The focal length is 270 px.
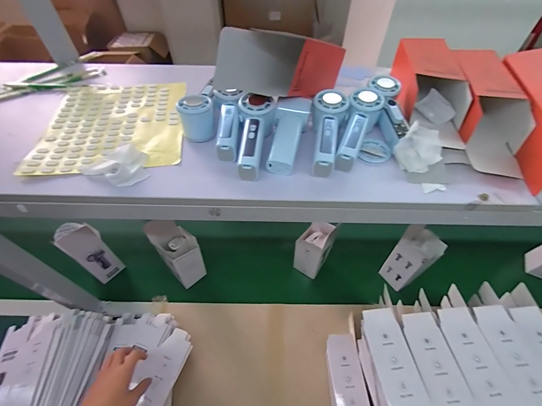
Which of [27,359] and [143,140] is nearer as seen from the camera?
[143,140]

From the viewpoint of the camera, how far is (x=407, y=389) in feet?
1.494

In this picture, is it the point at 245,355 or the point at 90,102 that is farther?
the point at 245,355

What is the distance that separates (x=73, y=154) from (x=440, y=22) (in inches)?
78.57

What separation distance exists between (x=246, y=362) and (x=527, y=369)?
54.7cm

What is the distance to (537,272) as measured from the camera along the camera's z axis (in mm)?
787

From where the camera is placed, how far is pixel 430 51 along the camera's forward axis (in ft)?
1.644

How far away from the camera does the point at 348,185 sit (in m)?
0.416

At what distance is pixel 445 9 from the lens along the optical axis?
5.040ft

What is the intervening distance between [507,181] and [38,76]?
0.921m

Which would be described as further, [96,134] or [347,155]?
[96,134]

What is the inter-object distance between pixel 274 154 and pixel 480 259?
2.824ft

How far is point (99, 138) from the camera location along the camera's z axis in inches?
18.34

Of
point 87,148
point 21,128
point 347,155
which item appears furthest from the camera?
point 21,128

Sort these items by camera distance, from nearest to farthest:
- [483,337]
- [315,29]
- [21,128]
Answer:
1. [483,337]
2. [21,128]
3. [315,29]

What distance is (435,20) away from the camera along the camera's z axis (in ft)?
5.158

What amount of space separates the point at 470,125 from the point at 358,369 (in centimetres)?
53.1

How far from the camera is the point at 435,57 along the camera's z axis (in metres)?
0.487

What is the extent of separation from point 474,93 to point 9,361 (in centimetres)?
103.5

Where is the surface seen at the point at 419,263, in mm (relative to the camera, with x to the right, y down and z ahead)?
(370, 151, 669)

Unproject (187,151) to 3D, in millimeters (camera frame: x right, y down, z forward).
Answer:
(-139, -87, 450)

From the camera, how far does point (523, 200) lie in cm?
38.9

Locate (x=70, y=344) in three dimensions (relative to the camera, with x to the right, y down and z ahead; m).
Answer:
(-0.438, 0.310, 0.589)
